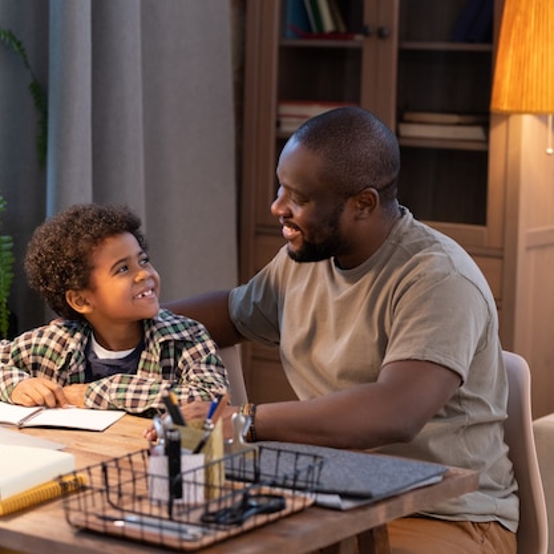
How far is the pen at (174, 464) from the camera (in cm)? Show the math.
Opposite edges: (171, 428), (175, 500)
Actual size across the view ≈ 9.3 cm
Apparent size = √((175 - 171)² + (500 - 428)²) = 72 px
Focal length ≈ 2480 px
Depth = focal length × actual size / apparent size = 2480 × 9.3 / 72 = 320.3 cm
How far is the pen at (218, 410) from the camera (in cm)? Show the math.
Opposite edges: (227, 394), (212, 423)
Actual size across the view ≈ 4.5 cm
Apparent size = √((227 - 212)² + (423 - 394)²) = 33 px
Depth = focal length × actual size / apparent size = 2480 × 4.5 / 33 = 338.2 cm
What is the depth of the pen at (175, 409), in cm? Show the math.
Opposite edges: (166, 393), (182, 426)
Actual size across the view ≈ 4.7 cm
Apparent size = √((182 - 166)² + (426 - 393)²) = 37 px
Depth = focal length × actual size / apparent size = 2480 × 4.7 / 37 = 315.0 cm
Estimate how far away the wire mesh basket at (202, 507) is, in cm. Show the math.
Opposite edges: (63, 500), (312, 500)
Actual size across the view ≈ 32.1 cm
Apparent size = 312 - 63 = 249 px
Depth = focal length × actual size / apparent size = 2480 × 32.1 / 249 = 319.7 cm
